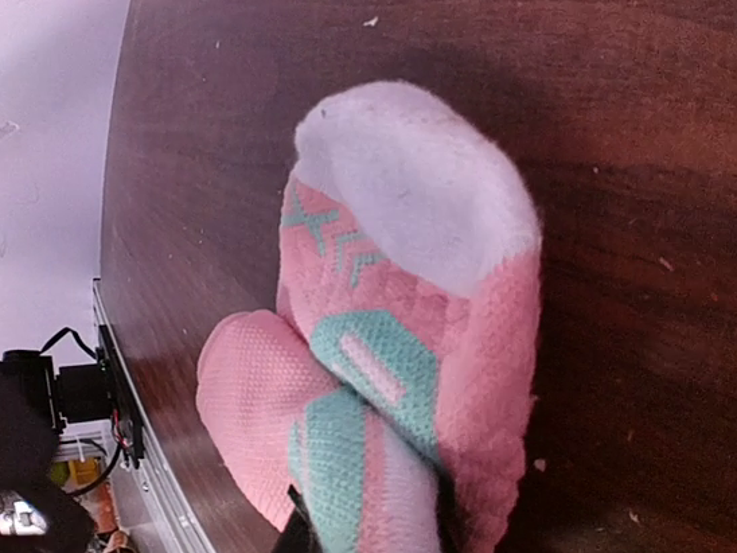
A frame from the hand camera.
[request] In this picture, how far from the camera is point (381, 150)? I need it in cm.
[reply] About 7.8 cm.
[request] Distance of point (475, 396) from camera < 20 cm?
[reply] Yes.
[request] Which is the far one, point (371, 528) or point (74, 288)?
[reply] Point (74, 288).
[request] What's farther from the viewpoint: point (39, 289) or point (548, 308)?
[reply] Point (39, 289).
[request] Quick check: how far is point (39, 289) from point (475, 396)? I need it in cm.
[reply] About 67.3 cm.
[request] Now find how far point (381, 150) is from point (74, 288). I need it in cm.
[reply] About 65.4 cm.
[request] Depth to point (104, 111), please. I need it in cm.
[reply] About 50.7 cm.
